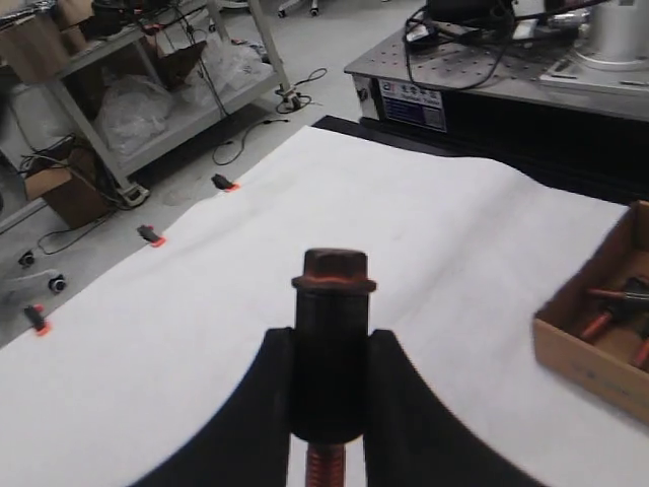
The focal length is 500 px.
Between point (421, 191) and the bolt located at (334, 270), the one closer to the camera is the bolt located at (334, 270).
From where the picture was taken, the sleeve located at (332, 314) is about 10.9 centimeters away.
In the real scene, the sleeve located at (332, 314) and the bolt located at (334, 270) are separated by 1.0 centimeters, point to point.
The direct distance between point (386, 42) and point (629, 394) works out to 66.8 centimeters.
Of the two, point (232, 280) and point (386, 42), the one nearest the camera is point (232, 280).
